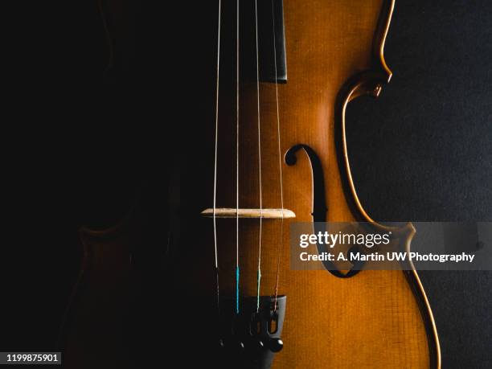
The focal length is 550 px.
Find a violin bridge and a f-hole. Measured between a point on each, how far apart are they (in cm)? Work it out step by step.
Violin bridge: pixel (249, 213), depth ~ 25.9 cm
F-hole: pixel (317, 202), depth ~ 27.5 cm
Offset across the image ~ 3.4 cm
Depth offset = 27.5 - 25.9 = 1.6 cm
Total distance = sqrt(offset across the image**2 + depth offset**2) = sqrt(3.4**2 + 1.6**2) = 3.8 cm
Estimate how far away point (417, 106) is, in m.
0.369
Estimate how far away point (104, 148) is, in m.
0.339
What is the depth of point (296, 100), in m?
0.282
